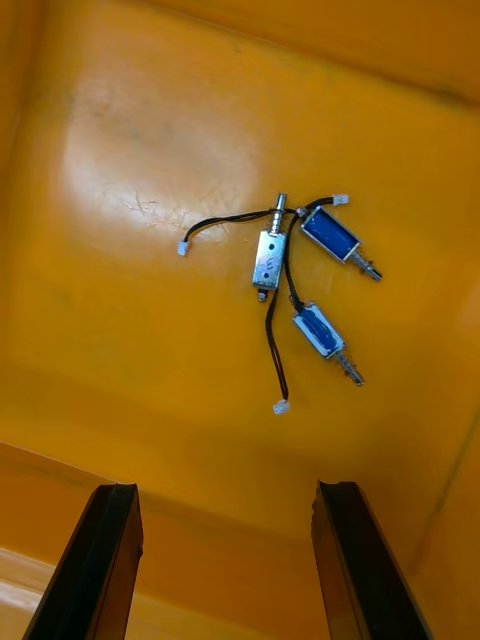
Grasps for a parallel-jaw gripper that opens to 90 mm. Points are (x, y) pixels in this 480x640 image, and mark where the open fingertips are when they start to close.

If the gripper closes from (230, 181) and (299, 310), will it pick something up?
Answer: No

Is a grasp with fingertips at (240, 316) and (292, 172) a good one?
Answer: Yes

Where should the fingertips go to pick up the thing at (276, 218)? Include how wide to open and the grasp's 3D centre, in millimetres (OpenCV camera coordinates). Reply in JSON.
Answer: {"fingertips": [[258, 312], [280, 181]], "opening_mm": 72, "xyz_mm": [21, -34, 217]}

